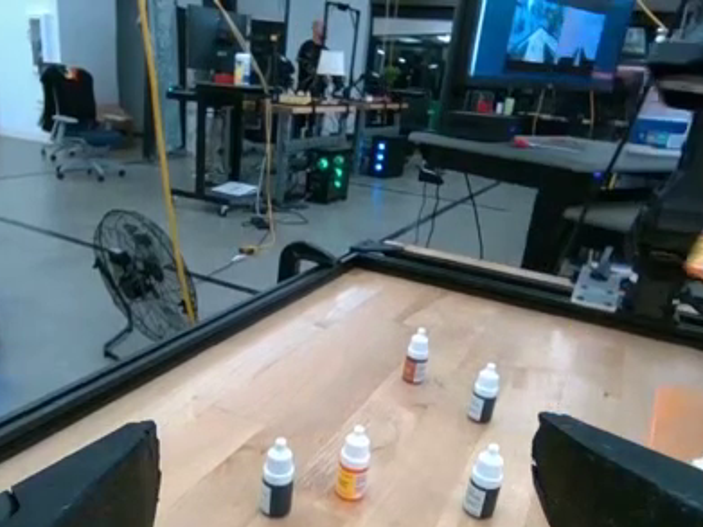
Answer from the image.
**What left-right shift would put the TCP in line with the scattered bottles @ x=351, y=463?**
Right by 1.1 inches

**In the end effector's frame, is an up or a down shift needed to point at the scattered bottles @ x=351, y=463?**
Down

